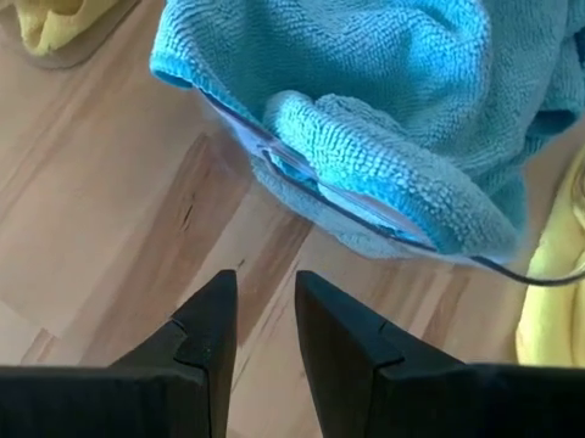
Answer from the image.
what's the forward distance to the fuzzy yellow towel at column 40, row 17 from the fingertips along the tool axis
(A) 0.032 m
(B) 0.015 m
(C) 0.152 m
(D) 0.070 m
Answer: C
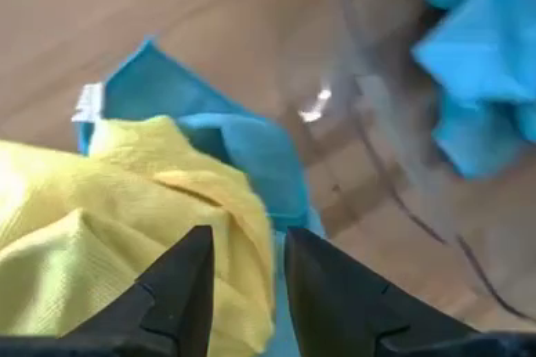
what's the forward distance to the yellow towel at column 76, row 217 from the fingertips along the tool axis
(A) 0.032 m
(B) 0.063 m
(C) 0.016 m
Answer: B
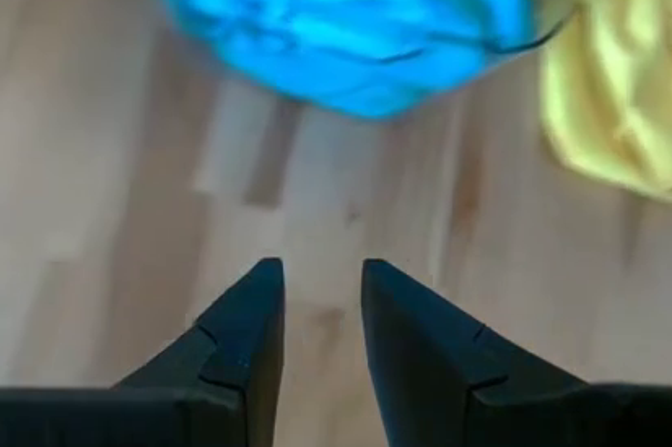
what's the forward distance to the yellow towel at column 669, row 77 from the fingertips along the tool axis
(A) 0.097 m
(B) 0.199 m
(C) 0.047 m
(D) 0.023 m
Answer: B
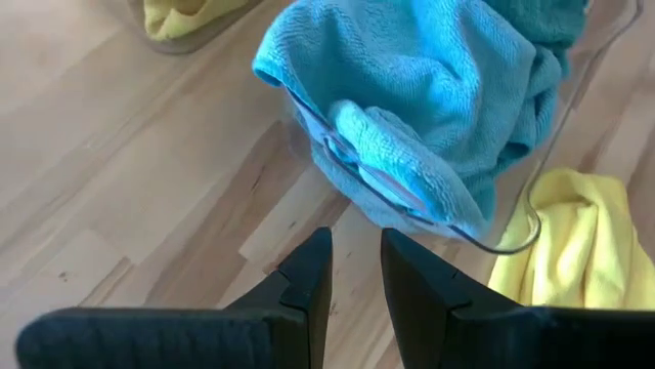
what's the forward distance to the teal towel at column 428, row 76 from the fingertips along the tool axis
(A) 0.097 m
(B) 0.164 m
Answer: A
